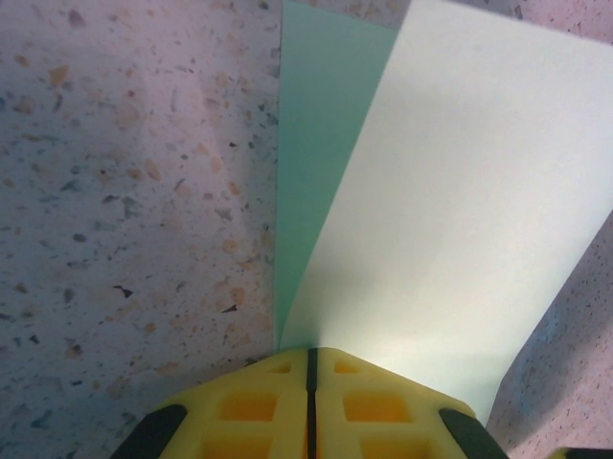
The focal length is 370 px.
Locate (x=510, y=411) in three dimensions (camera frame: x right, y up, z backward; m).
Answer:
(0.094, -0.084, -0.170)

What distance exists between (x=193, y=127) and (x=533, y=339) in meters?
0.17

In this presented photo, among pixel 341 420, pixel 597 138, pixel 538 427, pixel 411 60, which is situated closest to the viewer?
pixel 341 420

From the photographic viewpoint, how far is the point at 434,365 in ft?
0.42

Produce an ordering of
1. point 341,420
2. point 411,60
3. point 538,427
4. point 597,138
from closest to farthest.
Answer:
point 341,420 < point 411,60 < point 597,138 < point 538,427

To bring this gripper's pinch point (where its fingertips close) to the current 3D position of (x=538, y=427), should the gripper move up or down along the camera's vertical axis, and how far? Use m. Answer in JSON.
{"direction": "down", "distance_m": 0.071}

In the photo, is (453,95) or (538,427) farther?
(538,427)

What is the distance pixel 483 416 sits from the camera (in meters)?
0.15

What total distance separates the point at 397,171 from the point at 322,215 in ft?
0.08

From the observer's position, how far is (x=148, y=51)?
60mm

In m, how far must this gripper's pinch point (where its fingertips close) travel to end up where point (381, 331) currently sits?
0.03

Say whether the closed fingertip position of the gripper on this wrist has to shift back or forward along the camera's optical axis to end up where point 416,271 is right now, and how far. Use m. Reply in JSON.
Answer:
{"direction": "forward", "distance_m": 0.018}

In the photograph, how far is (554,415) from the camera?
0.664ft

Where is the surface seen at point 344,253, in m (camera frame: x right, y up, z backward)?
(0.010, -0.006, -0.094)

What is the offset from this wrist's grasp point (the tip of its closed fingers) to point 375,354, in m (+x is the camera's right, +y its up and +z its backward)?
(0.019, -0.002, -0.016)

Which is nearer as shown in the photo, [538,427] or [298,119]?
[298,119]

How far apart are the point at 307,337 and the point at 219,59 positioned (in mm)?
65

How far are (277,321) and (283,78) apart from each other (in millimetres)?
53

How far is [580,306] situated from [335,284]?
0.17 metres

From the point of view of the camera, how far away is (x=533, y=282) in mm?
154

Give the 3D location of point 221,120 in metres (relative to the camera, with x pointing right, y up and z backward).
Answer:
(-0.016, 0.020, -0.069)

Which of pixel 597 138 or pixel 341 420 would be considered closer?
pixel 341 420

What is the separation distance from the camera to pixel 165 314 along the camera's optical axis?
71mm

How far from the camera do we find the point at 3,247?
0.06m

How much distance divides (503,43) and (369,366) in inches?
3.94

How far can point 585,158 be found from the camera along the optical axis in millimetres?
148

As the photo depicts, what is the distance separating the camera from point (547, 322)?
6.70 inches
